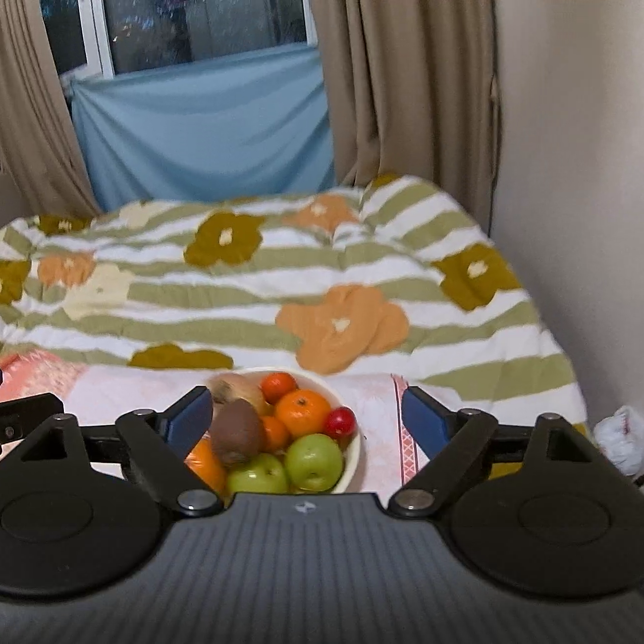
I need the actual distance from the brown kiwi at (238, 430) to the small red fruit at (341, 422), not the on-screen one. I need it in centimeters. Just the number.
9.7

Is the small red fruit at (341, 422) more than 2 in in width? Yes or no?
no

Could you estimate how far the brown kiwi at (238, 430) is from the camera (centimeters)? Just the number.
28.8

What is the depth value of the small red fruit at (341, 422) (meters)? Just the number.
0.328

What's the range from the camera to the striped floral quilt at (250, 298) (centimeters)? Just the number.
87.2

